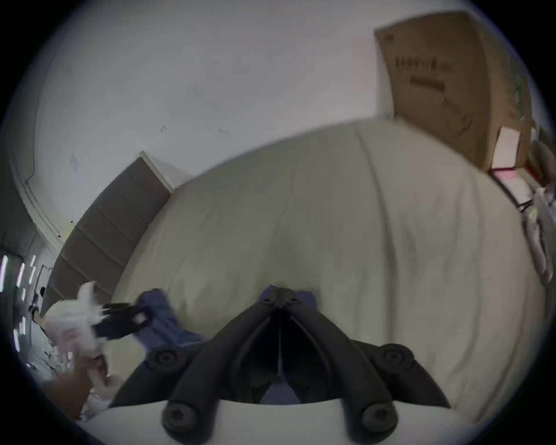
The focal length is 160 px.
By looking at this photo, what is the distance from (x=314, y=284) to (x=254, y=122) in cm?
81.7

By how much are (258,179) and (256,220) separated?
0.657ft

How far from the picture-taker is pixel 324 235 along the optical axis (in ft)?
0.93

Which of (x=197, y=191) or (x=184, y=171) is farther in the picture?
(x=184, y=171)

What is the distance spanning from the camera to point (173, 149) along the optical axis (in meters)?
0.85

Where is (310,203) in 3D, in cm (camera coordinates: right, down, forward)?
(7.1, -4.2, 35.4)

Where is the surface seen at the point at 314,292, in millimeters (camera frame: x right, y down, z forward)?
(53, 103, 225)

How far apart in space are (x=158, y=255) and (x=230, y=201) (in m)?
0.34

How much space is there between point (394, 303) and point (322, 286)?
0.11 m

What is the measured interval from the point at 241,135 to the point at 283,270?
79.6 centimetres

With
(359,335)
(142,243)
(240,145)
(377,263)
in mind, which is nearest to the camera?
(359,335)

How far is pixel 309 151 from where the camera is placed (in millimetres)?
534

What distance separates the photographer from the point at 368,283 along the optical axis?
200mm

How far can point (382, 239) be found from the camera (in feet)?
0.77

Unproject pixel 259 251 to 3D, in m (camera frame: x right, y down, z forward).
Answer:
(-0.037, 0.056, 0.321)

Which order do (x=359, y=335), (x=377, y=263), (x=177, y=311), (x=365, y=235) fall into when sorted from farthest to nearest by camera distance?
1. (x=177, y=311)
2. (x=365, y=235)
3. (x=377, y=263)
4. (x=359, y=335)

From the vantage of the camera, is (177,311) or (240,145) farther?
(240,145)

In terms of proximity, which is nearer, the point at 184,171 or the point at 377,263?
the point at 377,263

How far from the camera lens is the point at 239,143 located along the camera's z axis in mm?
836

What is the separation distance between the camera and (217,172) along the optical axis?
784 mm

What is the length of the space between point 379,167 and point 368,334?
1.210ft

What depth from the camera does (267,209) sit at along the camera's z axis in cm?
40.0

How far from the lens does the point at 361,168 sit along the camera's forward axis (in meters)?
0.37
